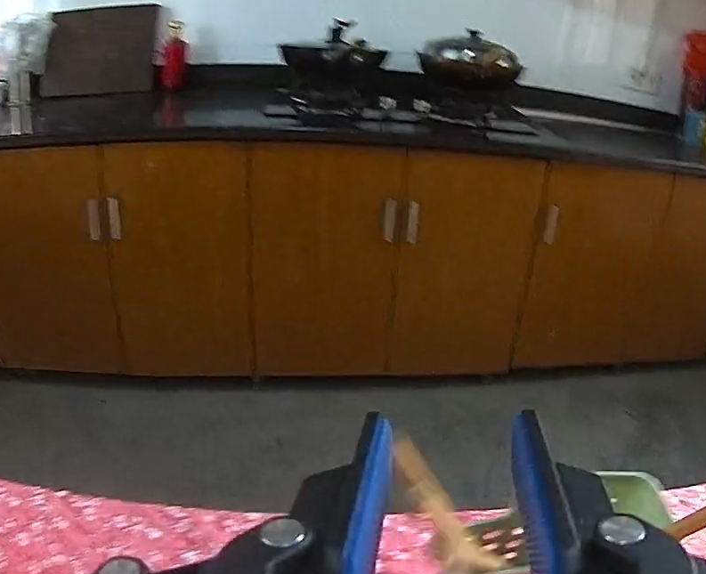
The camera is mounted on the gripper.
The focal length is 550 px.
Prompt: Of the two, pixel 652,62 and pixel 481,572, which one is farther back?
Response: pixel 652,62

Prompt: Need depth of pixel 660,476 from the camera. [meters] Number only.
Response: 1.3

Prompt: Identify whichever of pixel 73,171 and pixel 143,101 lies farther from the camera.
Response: pixel 143,101

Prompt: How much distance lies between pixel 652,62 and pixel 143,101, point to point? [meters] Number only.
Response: 1.8

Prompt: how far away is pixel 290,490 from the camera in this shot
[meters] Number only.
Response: 1.3

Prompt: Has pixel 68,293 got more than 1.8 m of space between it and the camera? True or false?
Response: False.

